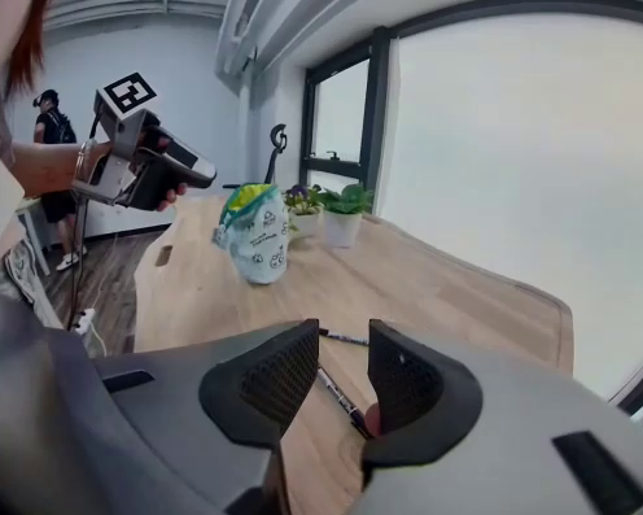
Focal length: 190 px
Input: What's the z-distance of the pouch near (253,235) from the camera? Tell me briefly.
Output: Around 30.4 cm.
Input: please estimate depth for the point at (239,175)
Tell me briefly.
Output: The camera is 225.8 cm from the point at (239,175).
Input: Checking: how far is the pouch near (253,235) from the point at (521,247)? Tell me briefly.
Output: I get 92.3 cm.
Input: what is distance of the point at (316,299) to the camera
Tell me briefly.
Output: About 34.5 cm.
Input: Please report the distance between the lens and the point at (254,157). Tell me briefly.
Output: Close to 217.7 cm.
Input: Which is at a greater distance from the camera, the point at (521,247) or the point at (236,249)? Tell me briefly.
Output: The point at (521,247), by depth.
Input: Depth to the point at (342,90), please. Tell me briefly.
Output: That's 114.0 cm.
